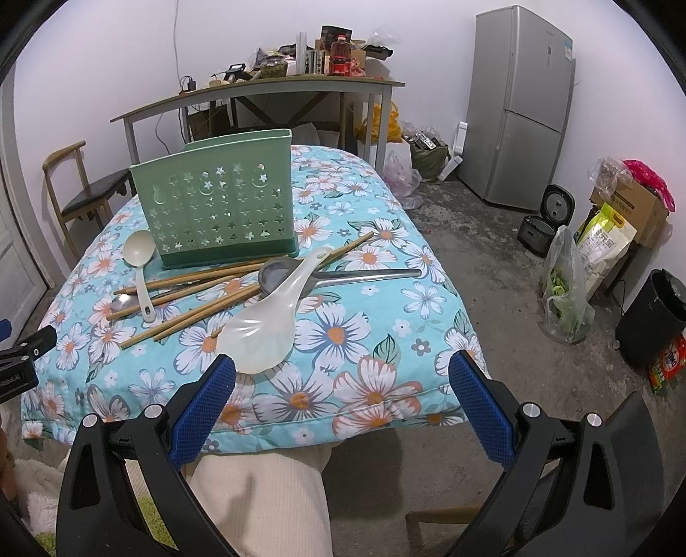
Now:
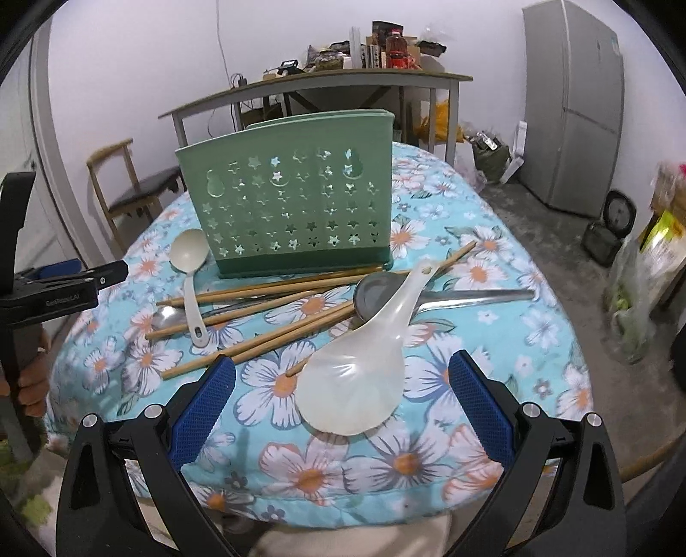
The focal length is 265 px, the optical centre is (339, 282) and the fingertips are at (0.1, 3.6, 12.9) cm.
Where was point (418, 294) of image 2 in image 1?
[309, 273]
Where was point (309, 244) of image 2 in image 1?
[230, 239]
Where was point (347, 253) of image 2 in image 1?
[260, 245]
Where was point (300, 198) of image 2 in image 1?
[222, 203]
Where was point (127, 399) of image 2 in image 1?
[94, 368]
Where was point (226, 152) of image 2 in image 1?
[167, 169]
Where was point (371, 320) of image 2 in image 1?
[272, 294]
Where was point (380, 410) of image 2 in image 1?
[275, 357]
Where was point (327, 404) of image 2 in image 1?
[238, 355]
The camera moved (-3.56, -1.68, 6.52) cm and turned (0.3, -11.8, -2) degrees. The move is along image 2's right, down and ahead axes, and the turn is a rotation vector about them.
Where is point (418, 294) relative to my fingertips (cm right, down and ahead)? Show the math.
Same point in image 1: (309, 273)
Lens distortion: small
Without the rotation = (309, 273) rotated by (-0.3, 11.8, 2) degrees = (364, 274)
Shift in x = 364 - 418 = -54 px
Pixels from centre = 364 - 339 = 25 px
Depth = (focal length * move right - pixels from centre * move ahead) / shift = (265 * (-3.56) - 25 * 6.52) / (-54) = (-943.4 - 163) / (-54) = -1106.4 / (-54) = 20.5 cm
Right of the camera ≈ 6.3 cm
Down from the camera ≈ 0.9 cm
Offset = (right, down, depth) - fingertips = (6.3, 0.9, 20.5) - (0.1, 3.6, 12.9) = (6.2, -2.7, 7.6) cm
Would the fingertips close on that exact spot? no
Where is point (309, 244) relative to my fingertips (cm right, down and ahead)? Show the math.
Same point in image 1: (230, 239)
Lens distortion: too large to triangulate
Depth ≈ 24.3 cm
Right of the camera = (x - centre x) * depth / focal length = (309 - 339) * 24.3 / 265 = -2.8 cm
Down from the camera = (y - centre y) * depth / focal length = (244 - 282) * 24.3 / 265 = -3.5 cm
Offset = (right, down, depth) - fingertips = (-2.8, -3.5, 24.3) - (0.1, 3.6, 12.9) = (-2.9, -7.1, 11.4) cm
Would the fingertips close on that exact spot? no
